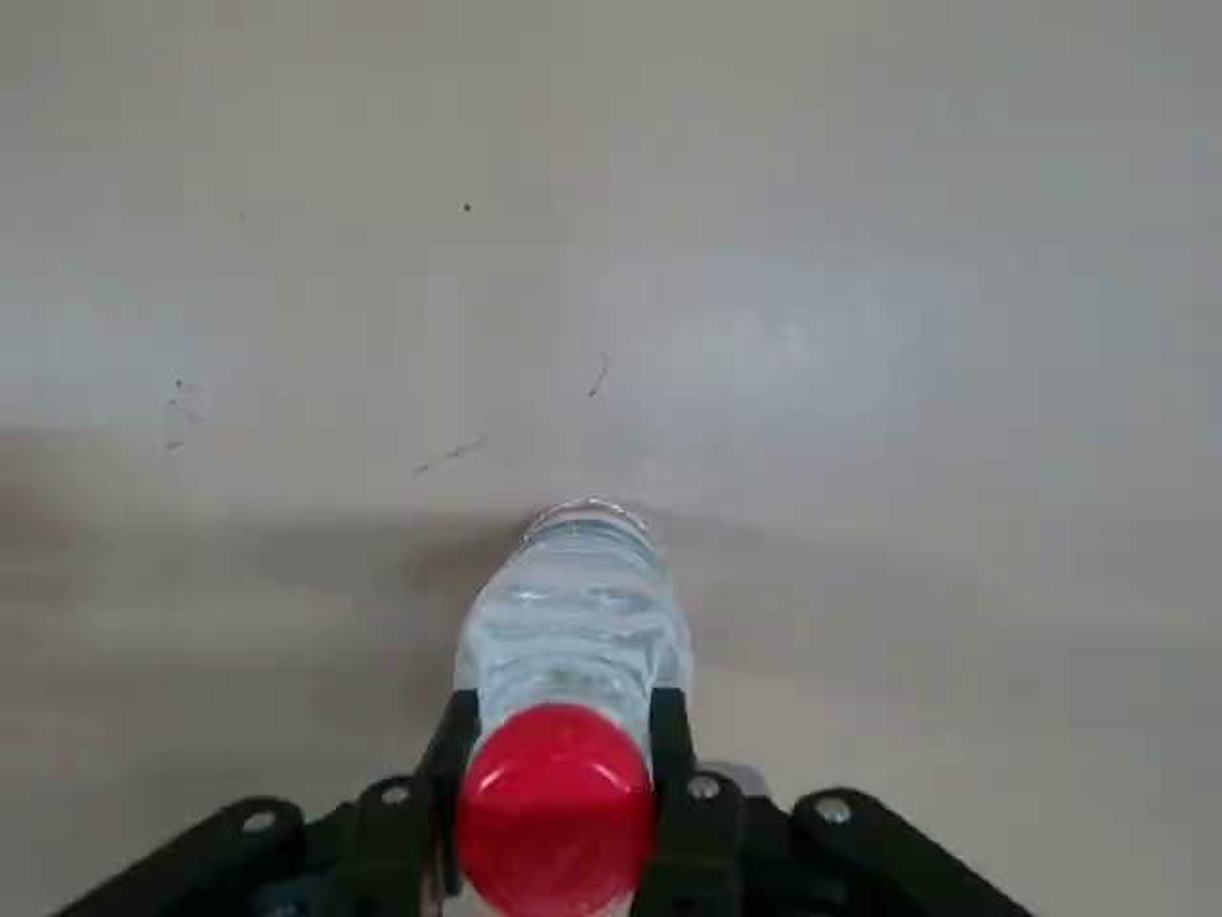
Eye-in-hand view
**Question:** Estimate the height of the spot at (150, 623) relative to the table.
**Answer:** 0.0 cm

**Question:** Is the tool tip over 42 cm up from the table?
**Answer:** no

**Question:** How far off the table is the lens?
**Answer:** 33.5 cm

